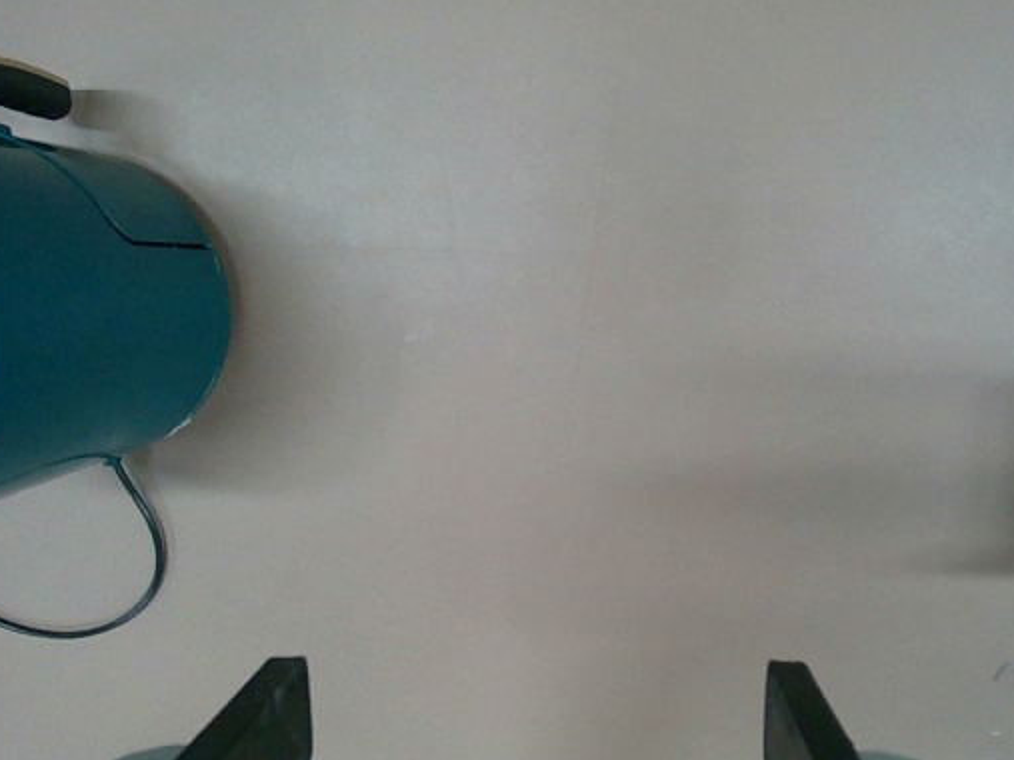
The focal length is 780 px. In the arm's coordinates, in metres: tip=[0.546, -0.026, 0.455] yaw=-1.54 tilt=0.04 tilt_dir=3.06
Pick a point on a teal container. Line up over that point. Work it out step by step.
Teal container: pixel (85, 291)
Where the gripper would land: (576, 421)
Error right in the picture ≈ -0.267 m
Error up in the picture ≈ 0.104 m
Picture right, in the arm's axes = (cos(yaw), sin(yaw)) = (cos(-1.54), sin(-1.54)) = (0.031, -1.000)
Picture up, in the arm's axes = (-sin(yaw), cos(yaw)) = (1.000, 0.031)
Move = error right × picture right + error up × picture up = -0.267 × (0.031, -1.000) + 0.104 × (1.000, 0.031) = (0.096, 0.270) m
Goal = tip + move = (0.546, -0.026) + (0.096, 0.270) = (0.642, 0.244) m
Length of the move = √(0.096² + 0.270²) = 0.287 m
Already lined up (within 0.02 m)? 0.287 ≥ 0.02, so no
